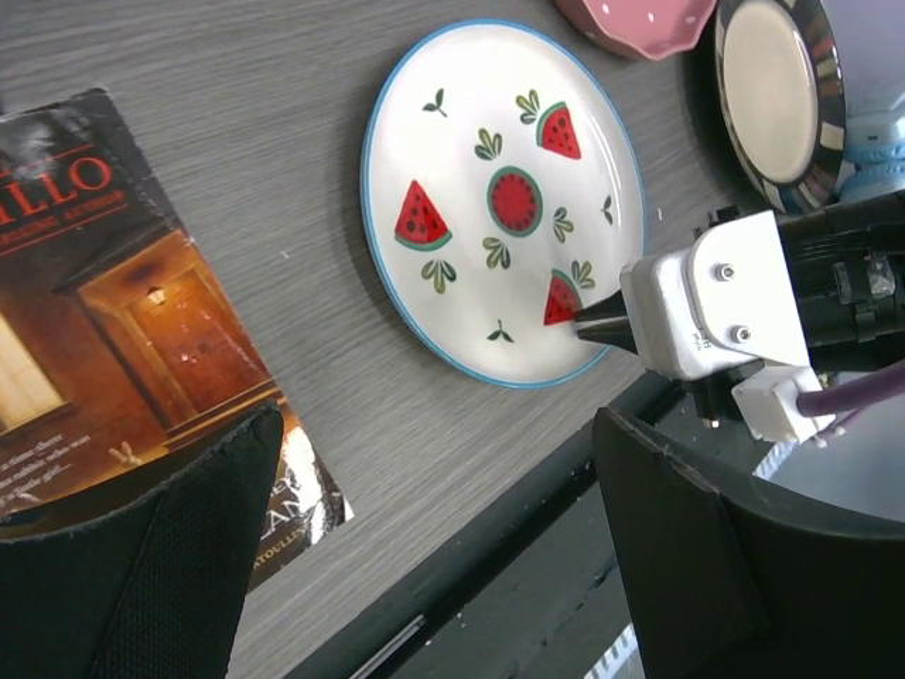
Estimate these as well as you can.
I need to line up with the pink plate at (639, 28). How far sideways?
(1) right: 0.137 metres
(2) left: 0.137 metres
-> (1)
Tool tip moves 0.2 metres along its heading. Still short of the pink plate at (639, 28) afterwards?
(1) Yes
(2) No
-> (1)
